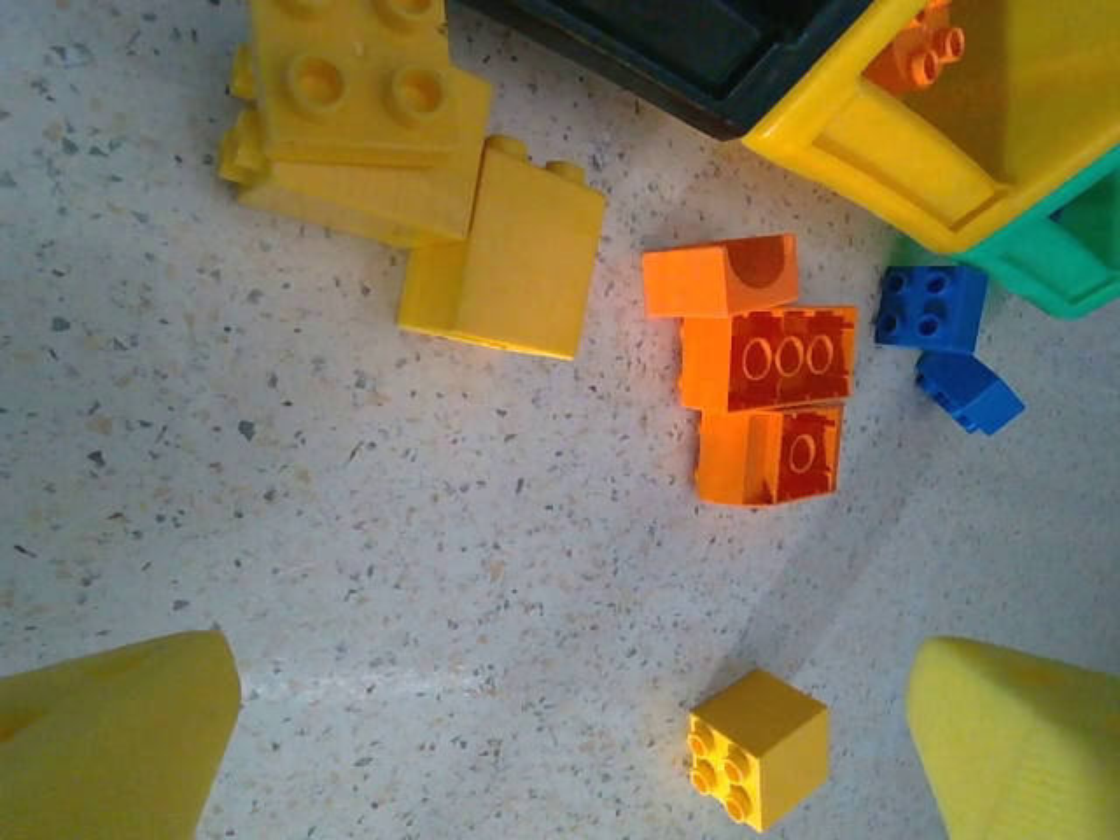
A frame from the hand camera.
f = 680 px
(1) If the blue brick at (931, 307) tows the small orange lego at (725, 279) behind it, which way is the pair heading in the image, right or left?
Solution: Right.
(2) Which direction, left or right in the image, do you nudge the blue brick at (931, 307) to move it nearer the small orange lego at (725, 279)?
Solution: Left.
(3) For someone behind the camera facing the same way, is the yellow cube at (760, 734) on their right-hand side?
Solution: Yes.
